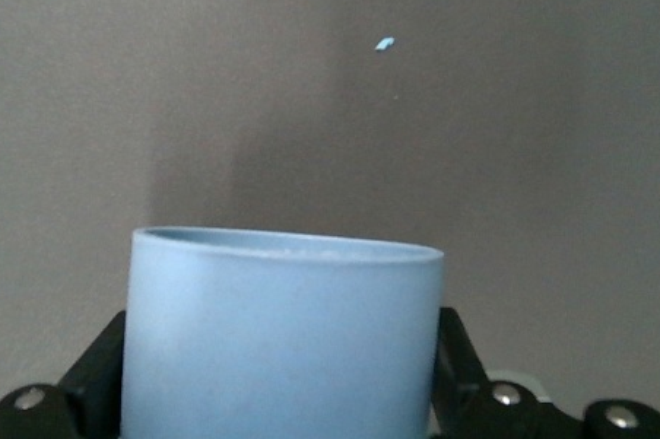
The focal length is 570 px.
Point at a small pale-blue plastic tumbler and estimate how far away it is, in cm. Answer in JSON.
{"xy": [281, 353], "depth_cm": 10.4}
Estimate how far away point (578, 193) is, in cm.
21.7
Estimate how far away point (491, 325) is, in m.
0.21
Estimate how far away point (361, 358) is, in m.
0.11
